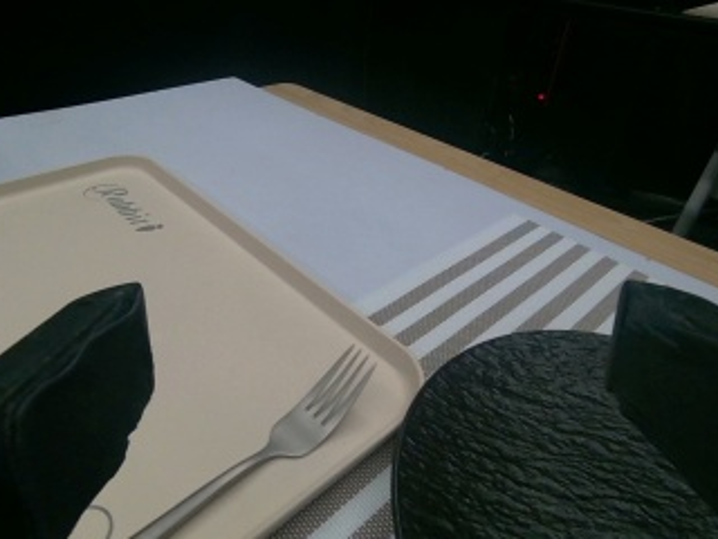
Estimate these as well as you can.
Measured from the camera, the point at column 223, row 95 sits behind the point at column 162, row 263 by 30.8 centimetres.
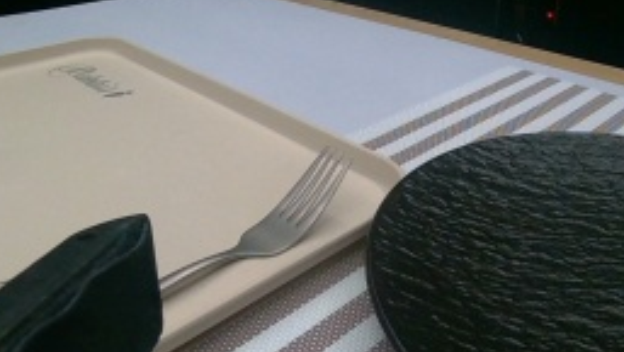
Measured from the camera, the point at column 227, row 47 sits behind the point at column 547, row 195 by 26.3 centimetres.
